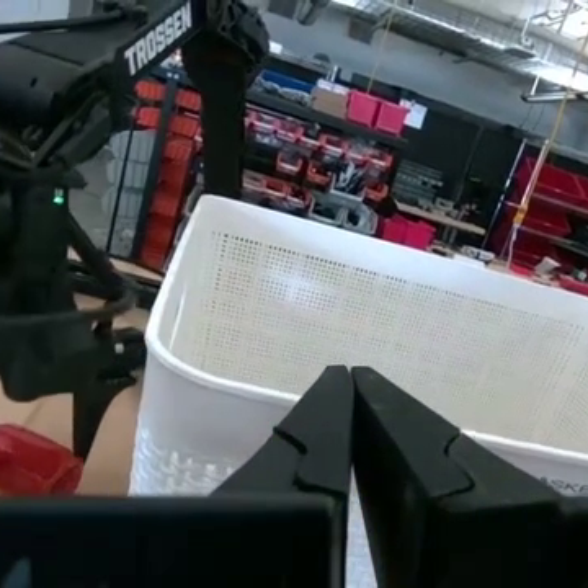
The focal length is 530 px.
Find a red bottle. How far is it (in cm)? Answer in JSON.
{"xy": [25, 464], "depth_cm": 35.5}
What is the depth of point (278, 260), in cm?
40.6
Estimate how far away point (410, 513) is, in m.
0.066
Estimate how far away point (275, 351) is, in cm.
41.9
